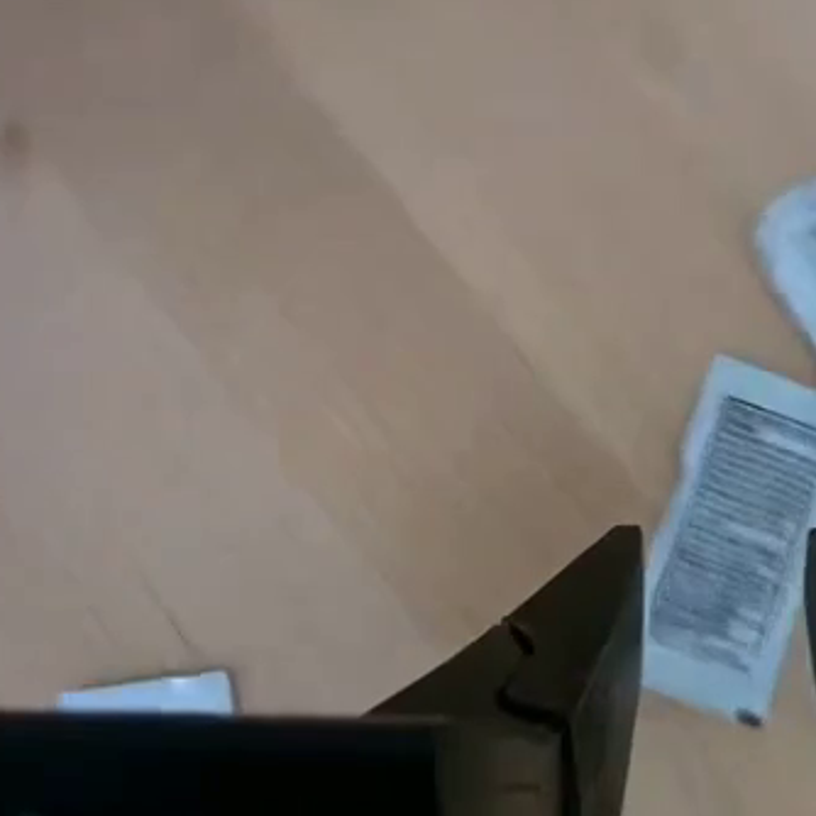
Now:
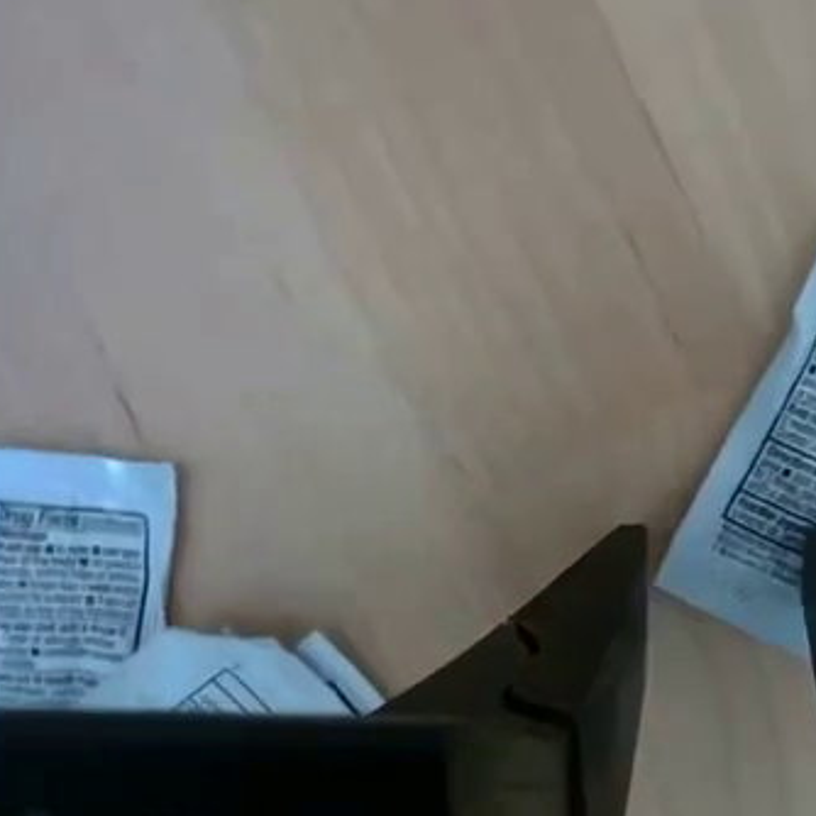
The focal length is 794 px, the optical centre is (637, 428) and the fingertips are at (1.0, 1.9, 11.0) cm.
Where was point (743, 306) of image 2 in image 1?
[620, 468]
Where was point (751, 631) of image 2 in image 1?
[686, 702]
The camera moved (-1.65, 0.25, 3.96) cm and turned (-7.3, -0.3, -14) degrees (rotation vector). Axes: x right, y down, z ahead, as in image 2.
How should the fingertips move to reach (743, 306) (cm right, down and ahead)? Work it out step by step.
Match in image 1: (620, 468)
Lens distortion: small
Without the rotation = (620, 468) rotated by (7.3, 0.3, 14) degrees = (627, 363)
Parallax in x = 627 - 743 = -116 px
Pixels from centre = 627 - 637 = -10 px
Depth = (focal length × move right - pixels from centre × move ahead) / parallax = (794 × (-1.65) - (-10) × 3.96) / (-116) = (-1310.1 - (-39.6)) / (-116) = -1270.5 / (-116) = 11.0 cm
Right of the camera = (x - centre x) × depth / focal length = (743 - 637) × 11.0 / 794 = 1.5 cm
Down from the camera = (y - centre y) × depth / focal length = (306 - 428) × 11.0 / 794 = -1.7 cm
Offset = (right, down, depth) - fingertips = (1.5, -1.7, 11.0) - (1.0, 1.9, 11.0) = (0.5, -3.6, 0.0) cm
If I closed now, would that point be between the fingertips? no
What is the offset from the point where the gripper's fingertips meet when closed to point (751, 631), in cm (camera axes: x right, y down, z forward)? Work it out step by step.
Match in image 1: (686, 702)
Lens distortion: small
Without the rotation = (686, 702) rotated by (7.3, 0.3, 14) degrees = (635, 598)
Parallax in x = 635 - 751 = -116 px
Pixels from centre = 635 - 637 = -2 px
Depth = (focal length × move right - pixels from centre × move ahead) / parallax = (794 × (-1.65) - (-2) × 3.96) / (-116) = (-1310.1 - (-7.92)) / (-116) = -1302.18 / (-116) = 11.2 cm
Right of the camera = (x - centre x) × depth / focal length = (751 - 637) × 11.2 / 794 = 1.6 cm
Down from the camera = (y - centre y) × depth / focal length = (631 - 428) × 11.2 / 794 = 2.9 cm
Offset = (right, down, depth) - fingertips = (1.6, 2.9, 11.2) - (1.0, 1.9, 11.0) = (0.6, 1.0, 0.2) cm
If I closed now, would that point be between the fingertips? yes
